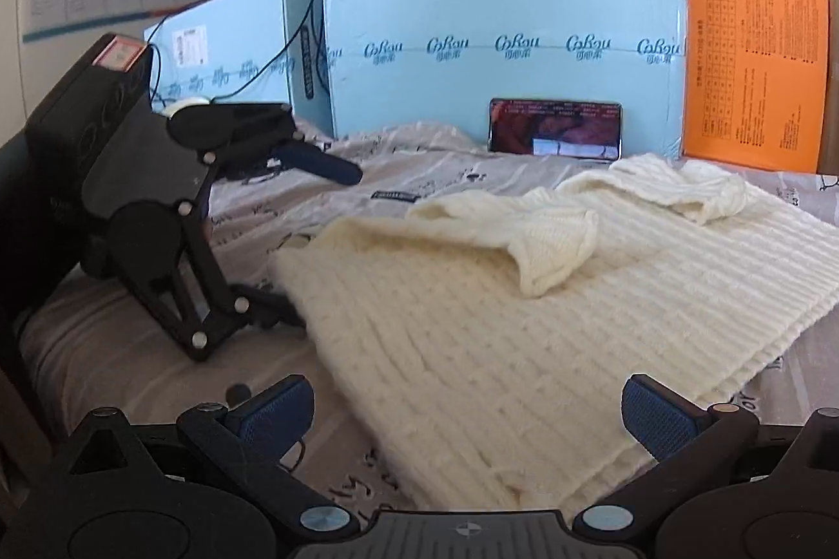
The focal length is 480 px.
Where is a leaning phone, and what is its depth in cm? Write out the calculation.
Pixel: (555, 129)
Endpoints: (488, 124), (621, 132)
Size in the image = √((621 − 488)² + (132 − 124)²) = 133 px
Actual size ≈ 16.0 cm
Depth = focal length × actual size / size in the image = 480 × 16.0 / 133 = 57.7 cm
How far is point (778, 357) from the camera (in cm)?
18.8
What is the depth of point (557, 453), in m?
0.146
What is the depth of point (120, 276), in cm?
17.9
